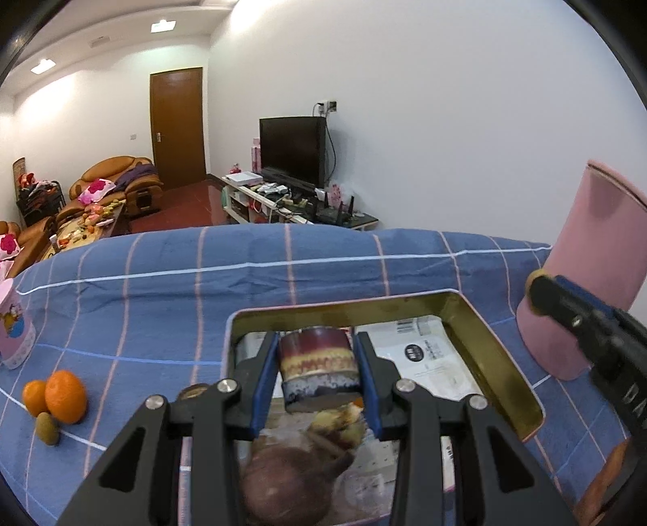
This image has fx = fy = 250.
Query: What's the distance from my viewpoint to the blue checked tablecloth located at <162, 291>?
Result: About 0.210 meters.
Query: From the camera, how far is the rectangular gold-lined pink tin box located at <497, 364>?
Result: About 0.149 meters.
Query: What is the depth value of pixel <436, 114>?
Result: About 0.830 meters.
